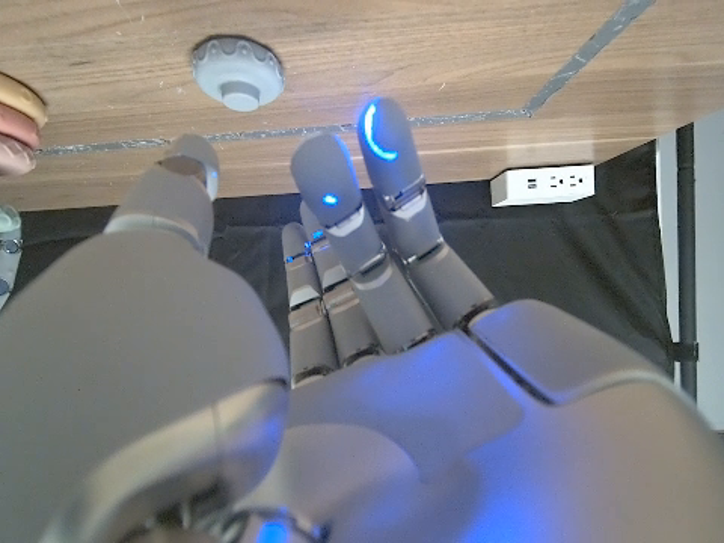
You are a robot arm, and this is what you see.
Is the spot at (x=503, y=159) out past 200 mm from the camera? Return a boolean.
true
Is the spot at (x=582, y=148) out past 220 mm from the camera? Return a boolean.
true
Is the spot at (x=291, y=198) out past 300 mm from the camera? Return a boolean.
true
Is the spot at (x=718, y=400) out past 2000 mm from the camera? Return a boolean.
false
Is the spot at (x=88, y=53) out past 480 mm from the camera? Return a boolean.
false
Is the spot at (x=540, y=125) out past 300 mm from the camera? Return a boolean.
true
